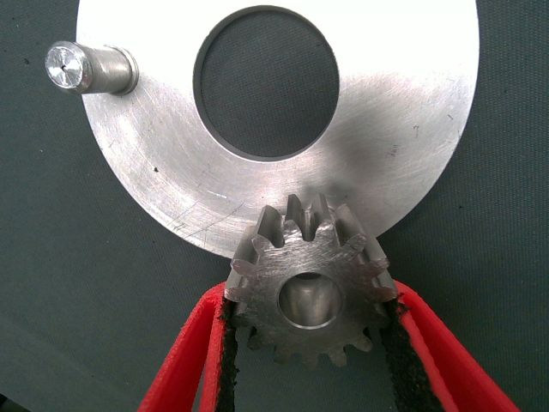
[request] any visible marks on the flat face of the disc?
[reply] Yes, it has fine scratches and a few small dark specks.
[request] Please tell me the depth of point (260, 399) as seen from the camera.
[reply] 17.3 cm or so.
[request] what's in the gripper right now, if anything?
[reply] a metal gear
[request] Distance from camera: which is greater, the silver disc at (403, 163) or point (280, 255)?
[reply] The silver disc at (403, 163) is further.
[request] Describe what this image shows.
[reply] A gripper with red fingers holds a metal gear near a silver disc that has a round center hole and an upright pin, on a dark surface.
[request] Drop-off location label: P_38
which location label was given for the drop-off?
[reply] P_38
